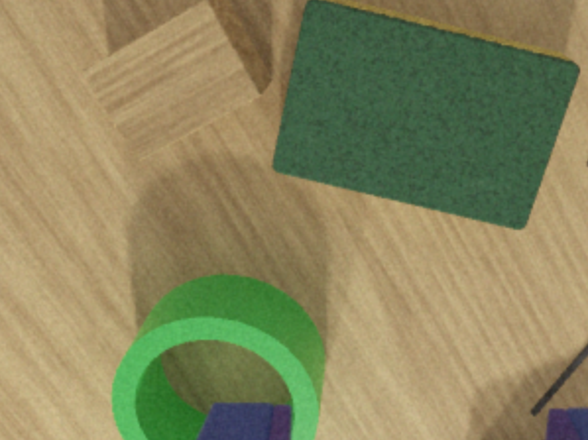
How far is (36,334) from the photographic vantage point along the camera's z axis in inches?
16.87

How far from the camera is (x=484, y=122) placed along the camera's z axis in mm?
334

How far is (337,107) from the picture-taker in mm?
338

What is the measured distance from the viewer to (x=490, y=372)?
0.409 metres

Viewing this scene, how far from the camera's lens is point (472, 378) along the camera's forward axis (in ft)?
1.348

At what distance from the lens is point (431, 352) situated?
0.408 metres
